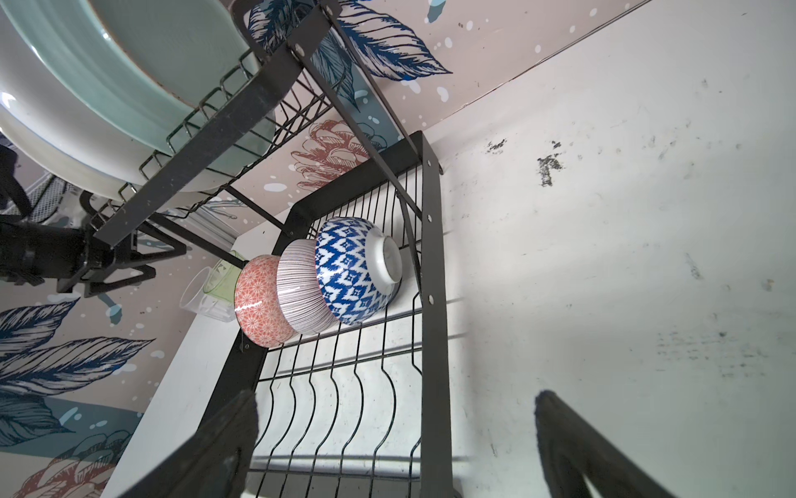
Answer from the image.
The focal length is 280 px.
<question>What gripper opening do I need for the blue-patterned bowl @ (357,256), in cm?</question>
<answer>roughly 9.0 cm</answer>
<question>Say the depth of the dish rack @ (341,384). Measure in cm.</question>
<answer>Roughly 30.6 cm.</answer>
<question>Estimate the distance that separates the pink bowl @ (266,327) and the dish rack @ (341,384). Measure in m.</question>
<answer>About 0.112 m.</answer>
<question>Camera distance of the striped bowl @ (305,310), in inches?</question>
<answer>Looks like 11.9 in.</answer>
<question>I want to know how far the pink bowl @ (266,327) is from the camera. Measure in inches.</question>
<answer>About 13.2 in from the camera.</answer>
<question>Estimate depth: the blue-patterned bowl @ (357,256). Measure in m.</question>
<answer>Roughly 0.270 m from the viewpoint.</answer>
